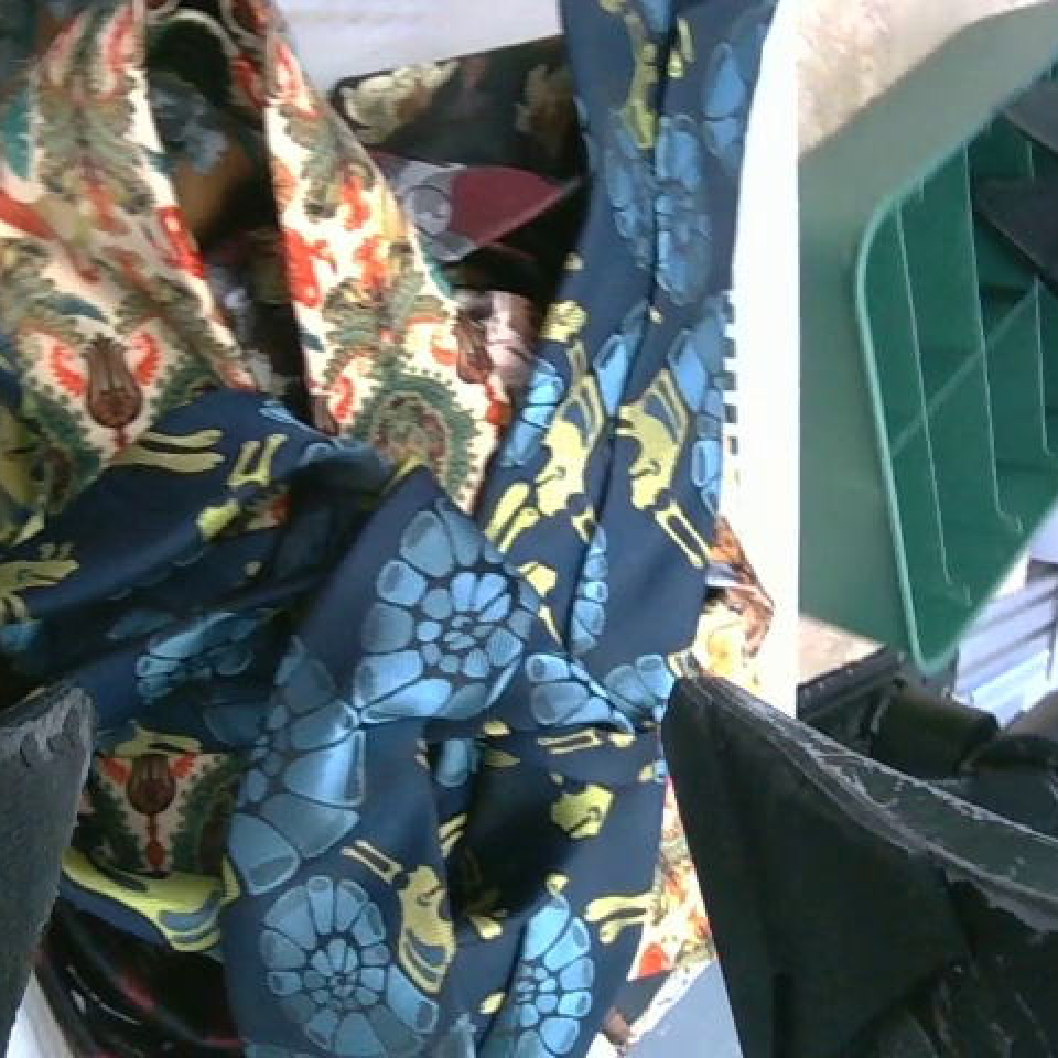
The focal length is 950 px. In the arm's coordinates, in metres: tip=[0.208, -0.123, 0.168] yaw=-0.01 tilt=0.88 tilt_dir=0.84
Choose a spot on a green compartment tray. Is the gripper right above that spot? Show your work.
Green compartment tray: pixel (966, 391)
Spot straight below the gripper: (217, 608)
Error right in the image ≈ 0.412 m
Error up in the image ≈ 0.031 m
Image right, in the arm's axes = (cos(yaw), sin(yaw)) = (cos(-0.01), sin(-0.01)) = (1.000, -0.010)
Image up, in the arm's axes = (-sin(yaw), cos(yaw)) = (0.010, 1.000)
Move = error right * image right + error up * image up = 0.412 * (1.000, -0.010) + 0.031 * (0.010, 1.000) = (0.412, 0.027) m
New position = tip + move = (0.208, -0.123) + (0.412, 0.027) = (0.620, -0.096) m
Length of the move = sqrt(0.412^2 + 0.027^2) = 0.413 m
Lined up (within 0.02 m)? 0.413 >= 0.02, so no
